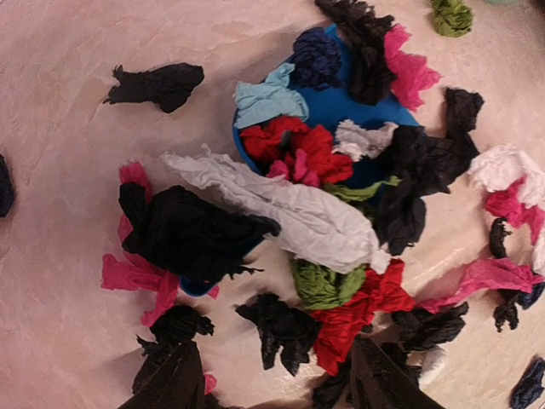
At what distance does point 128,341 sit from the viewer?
0.579ft

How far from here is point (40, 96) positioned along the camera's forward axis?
0.572 ft

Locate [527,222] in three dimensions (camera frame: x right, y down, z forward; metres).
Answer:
(0.228, 0.016, 0.202)

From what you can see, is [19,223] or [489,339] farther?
[489,339]

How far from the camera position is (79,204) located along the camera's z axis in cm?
17.6

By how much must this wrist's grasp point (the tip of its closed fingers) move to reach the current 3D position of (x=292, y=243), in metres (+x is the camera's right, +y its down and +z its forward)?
(0.008, -0.032, 0.054)

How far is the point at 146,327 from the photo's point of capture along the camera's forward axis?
0.18 meters

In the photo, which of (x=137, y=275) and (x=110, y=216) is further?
(x=110, y=216)

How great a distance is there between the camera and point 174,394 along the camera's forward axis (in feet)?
0.23

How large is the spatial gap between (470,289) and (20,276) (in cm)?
33.6

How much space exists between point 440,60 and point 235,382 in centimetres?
28.8

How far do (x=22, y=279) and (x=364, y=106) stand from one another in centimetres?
28.2

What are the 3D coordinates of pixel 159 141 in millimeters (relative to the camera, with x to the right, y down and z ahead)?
(-73, -41, 181)

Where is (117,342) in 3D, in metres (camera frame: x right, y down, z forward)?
(-0.109, 0.096, 0.176)

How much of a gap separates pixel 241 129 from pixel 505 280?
20.9 cm

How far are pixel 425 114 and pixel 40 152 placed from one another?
0.939 feet

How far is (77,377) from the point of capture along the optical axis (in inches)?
6.77

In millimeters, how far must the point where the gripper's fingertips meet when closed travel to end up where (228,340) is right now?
100

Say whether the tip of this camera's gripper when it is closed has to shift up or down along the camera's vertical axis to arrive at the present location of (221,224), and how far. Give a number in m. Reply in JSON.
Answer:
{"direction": "up", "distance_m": 0.041}

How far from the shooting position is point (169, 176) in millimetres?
180

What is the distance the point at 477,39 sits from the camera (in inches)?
8.01

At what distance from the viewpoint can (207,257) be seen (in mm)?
154

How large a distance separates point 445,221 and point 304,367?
0.474ft

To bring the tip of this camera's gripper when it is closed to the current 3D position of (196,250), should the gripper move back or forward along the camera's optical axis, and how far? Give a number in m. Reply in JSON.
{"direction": "forward", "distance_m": 0.059}
